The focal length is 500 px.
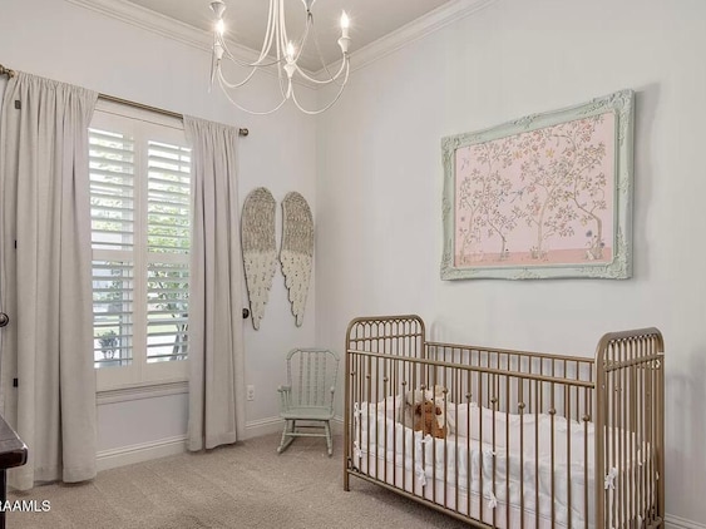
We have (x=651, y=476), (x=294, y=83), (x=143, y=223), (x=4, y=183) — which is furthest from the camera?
(x=294, y=83)

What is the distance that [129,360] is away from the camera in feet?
9.84

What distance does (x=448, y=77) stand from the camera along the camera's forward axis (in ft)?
10.2

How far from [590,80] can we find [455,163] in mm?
822

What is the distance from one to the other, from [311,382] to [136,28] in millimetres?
2679

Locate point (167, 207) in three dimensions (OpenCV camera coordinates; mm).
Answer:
(-1187, -365, 3177)

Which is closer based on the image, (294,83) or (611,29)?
(611,29)

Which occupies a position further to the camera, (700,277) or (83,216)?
(83,216)

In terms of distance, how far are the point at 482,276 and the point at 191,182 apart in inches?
76.3

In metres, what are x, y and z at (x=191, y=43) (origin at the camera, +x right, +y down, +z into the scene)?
(-1.08, -1.48, 3.33)

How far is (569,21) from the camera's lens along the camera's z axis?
2558 millimetres

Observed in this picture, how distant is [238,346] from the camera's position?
3.38 metres

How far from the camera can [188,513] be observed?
2.37 metres

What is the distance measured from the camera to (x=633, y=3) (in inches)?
92.1

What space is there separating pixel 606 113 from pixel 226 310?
2.46 meters

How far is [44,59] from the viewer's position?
8.99 ft

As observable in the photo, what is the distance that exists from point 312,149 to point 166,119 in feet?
4.01

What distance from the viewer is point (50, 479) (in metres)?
2.62

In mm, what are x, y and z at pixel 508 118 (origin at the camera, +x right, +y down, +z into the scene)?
(859, -808, 2786)

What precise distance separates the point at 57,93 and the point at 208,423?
7.01 ft

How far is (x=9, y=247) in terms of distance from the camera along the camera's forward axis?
2566mm

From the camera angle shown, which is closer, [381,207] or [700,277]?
[700,277]

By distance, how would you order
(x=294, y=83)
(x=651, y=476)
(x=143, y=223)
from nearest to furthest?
(x=651, y=476) < (x=143, y=223) < (x=294, y=83)
